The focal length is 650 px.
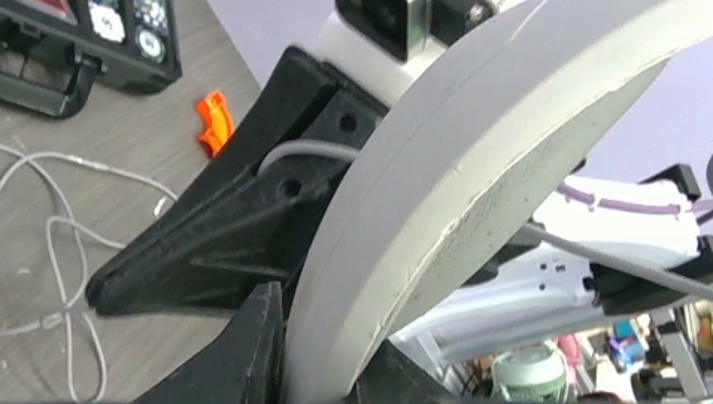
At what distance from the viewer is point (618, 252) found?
1.522 ft

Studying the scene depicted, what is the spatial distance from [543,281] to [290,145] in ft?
1.298

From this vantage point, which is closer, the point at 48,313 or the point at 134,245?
the point at 134,245

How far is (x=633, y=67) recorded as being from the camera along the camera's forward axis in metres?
0.083

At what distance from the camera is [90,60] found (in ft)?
1.897

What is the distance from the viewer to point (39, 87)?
545 millimetres

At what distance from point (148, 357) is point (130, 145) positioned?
0.215 meters

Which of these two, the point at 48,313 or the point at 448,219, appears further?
the point at 48,313

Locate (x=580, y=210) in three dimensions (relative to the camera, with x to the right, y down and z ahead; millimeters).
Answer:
(149, 6, 441)

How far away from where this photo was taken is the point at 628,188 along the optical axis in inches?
18.84

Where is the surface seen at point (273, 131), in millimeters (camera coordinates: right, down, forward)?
(-32, -27, 249)

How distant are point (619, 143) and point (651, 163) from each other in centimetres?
4.1

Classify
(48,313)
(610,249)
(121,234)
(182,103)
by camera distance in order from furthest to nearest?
1. (182,103)
2. (121,234)
3. (48,313)
4. (610,249)

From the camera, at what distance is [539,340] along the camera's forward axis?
0.612 m

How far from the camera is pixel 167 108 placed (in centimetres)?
70.6

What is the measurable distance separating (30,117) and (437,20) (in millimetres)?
447

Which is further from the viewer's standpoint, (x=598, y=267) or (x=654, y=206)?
(x=598, y=267)

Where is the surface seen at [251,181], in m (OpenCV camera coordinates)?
(-0.040, -0.008, 0.245)

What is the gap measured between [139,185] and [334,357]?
0.582 m

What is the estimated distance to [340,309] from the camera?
90 mm

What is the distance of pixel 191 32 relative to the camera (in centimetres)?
80.1

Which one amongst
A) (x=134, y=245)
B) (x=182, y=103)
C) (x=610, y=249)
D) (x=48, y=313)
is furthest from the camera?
(x=182, y=103)

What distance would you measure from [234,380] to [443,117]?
0.045 m
